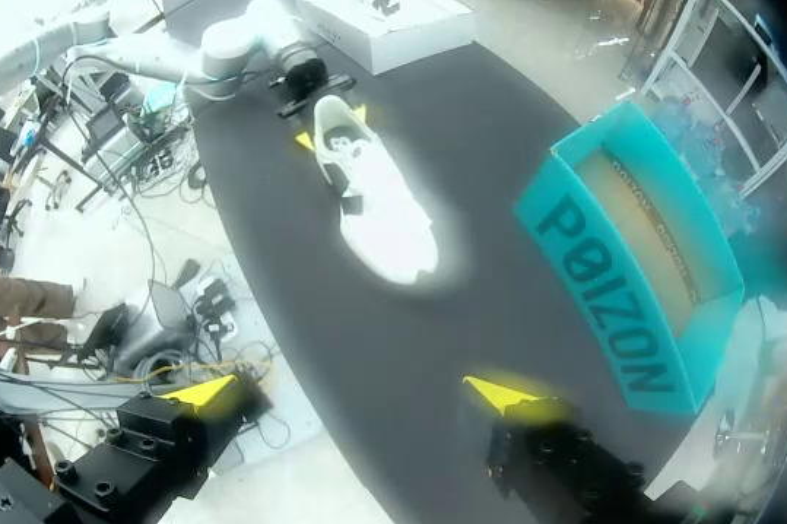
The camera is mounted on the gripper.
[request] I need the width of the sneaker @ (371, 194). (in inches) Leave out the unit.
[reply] 4
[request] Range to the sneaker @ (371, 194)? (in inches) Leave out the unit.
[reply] 15
